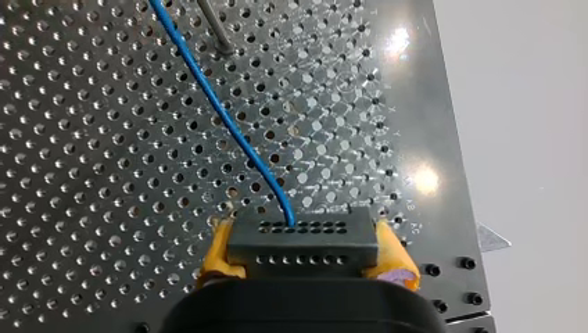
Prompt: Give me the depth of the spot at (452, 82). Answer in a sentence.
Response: In camera coordinates, the spot at (452, 82) has a depth of 350 mm.

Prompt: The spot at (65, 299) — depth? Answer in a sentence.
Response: The camera is separated from the spot at (65, 299) by 340 mm.

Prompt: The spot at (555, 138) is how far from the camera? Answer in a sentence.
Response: The distance between the lens and the spot at (555, 138) is 365 mm.

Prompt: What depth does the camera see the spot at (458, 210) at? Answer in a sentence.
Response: The distance from the camera to the spot at (458, 210) is 346 mm.

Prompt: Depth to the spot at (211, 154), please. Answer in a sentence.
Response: Relative to the camera, the spot at (211, 154) sits at a depth of 340 mm.

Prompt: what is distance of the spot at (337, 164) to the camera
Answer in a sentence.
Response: From the look of it, the spot at (337, 164) is 343 mm from the camera.

